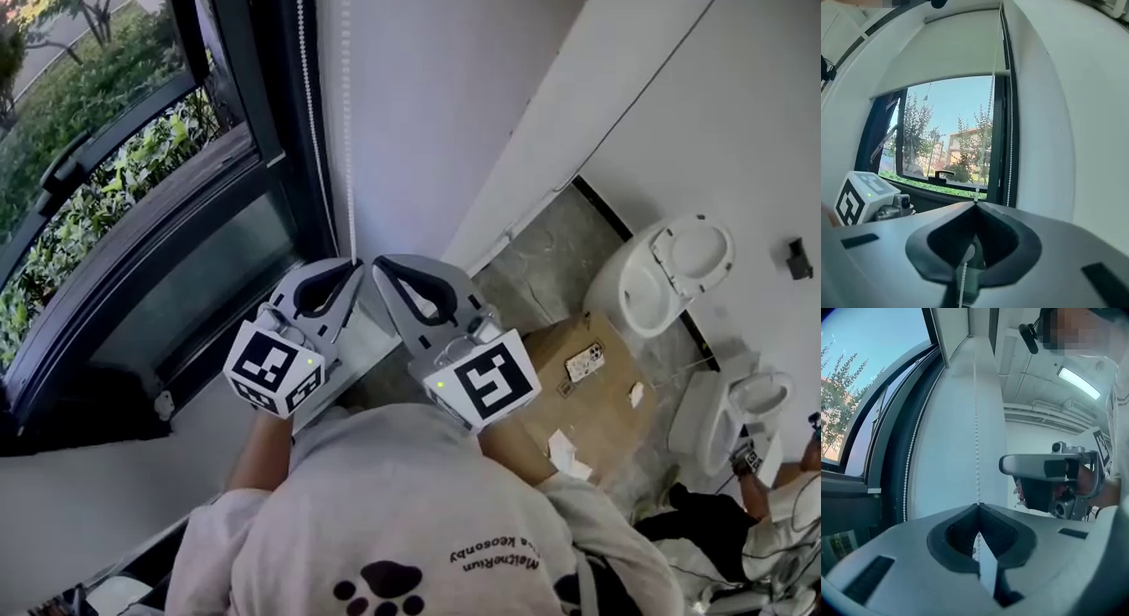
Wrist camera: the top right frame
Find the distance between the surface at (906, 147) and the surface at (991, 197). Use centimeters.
Approximately 62.1cm.
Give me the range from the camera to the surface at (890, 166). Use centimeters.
Roughly 65.4cm.
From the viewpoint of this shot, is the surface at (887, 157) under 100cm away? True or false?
True.
